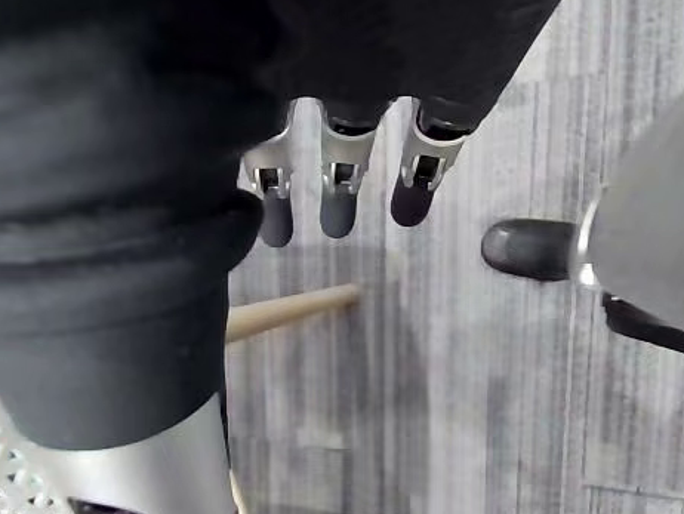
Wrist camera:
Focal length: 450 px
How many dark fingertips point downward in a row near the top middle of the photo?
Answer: Three fingertips
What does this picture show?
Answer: Parts of a robotic hand with dark-tipped fingers are seen close up above a grey streaked floor, with a pale wooden rod partly hidden behind a dark shape.
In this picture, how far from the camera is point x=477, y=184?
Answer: approx. 59.8 cm
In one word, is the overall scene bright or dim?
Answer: Bright
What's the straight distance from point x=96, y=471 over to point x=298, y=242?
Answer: approx. 62.0 cm
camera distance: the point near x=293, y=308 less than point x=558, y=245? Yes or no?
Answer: yes
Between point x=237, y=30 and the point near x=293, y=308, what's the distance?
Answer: approx. 43.0 cm
